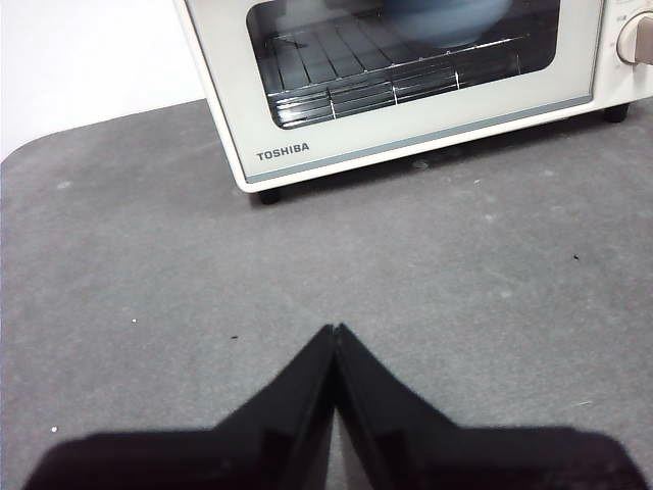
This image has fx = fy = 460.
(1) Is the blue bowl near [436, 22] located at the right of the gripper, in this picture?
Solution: yes
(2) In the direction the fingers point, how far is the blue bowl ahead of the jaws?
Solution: The forward distance from the fingertips along the gripper's pointing direction to the blue bowl is 9.8 inches.
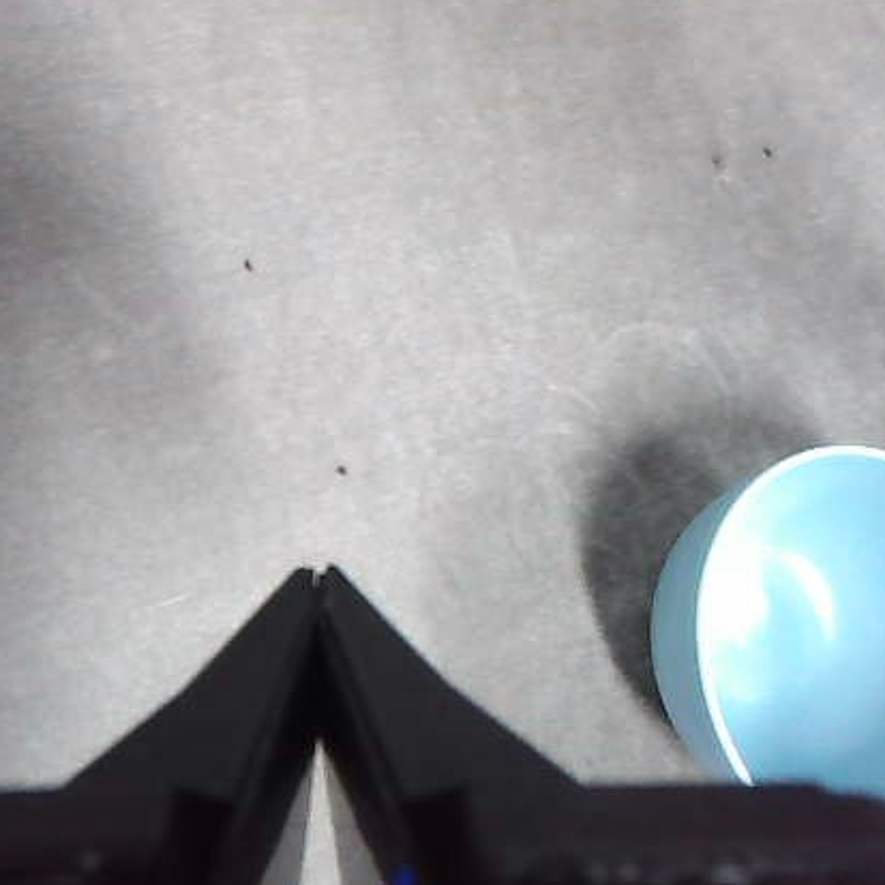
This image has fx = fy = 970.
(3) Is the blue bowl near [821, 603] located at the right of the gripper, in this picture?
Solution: yes
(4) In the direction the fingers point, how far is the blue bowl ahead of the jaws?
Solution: The forward distance from the fingertips along the gripper's pointing direction to the blue bowl is 7.0 inches.
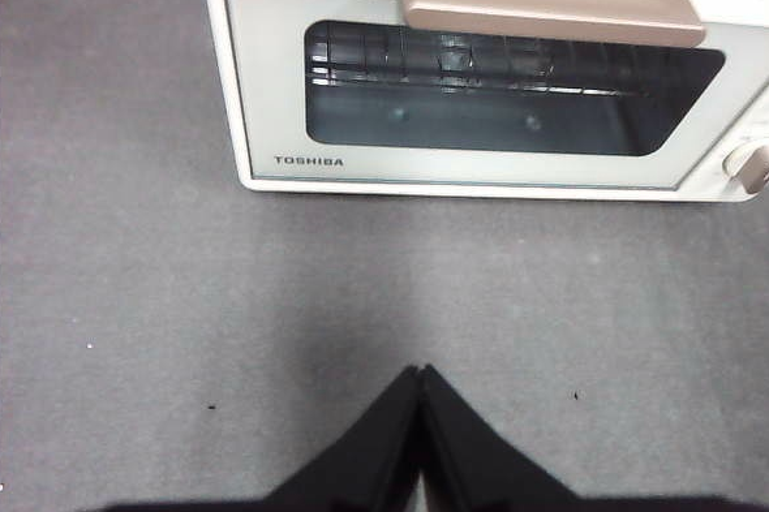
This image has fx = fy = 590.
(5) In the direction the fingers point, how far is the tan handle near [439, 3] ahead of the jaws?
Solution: The forward distance from the fingertips along the gripper's pointing direction to the tan handle is 5.7 inches.
